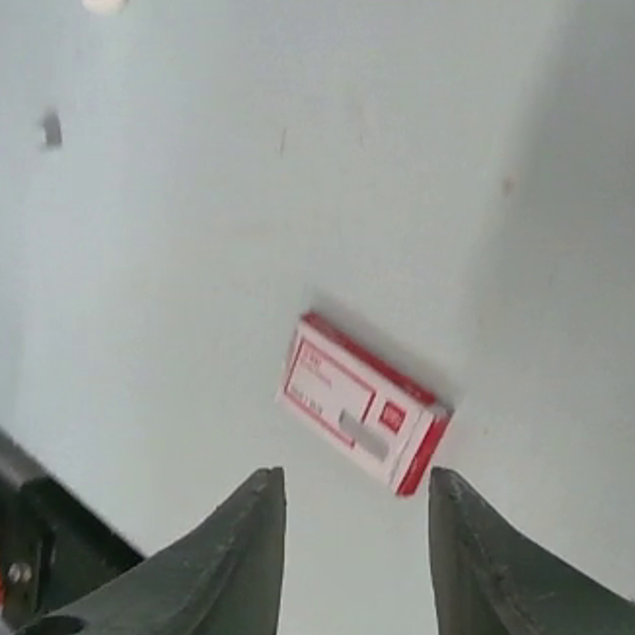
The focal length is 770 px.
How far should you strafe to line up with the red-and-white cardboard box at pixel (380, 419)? I need to move sideways to line up with the red-and-white cardboard box at pixel (380, 419), and the move is 0.8 cm to the right.
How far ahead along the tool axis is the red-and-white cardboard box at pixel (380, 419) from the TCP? The approach-axis offset between the TCP and the red-and-white cardboard box at pixel (380, 419) is 9.1 cm.
